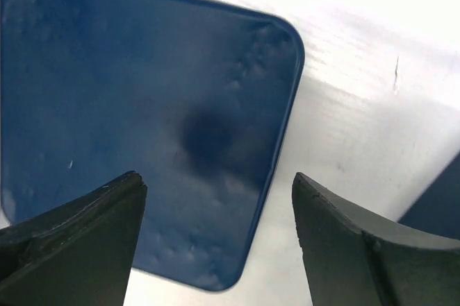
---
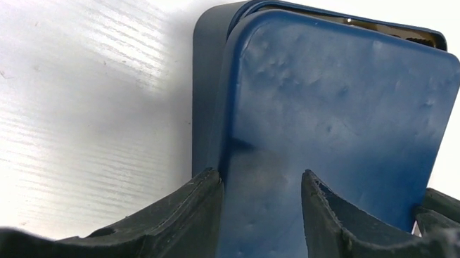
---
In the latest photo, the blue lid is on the right.
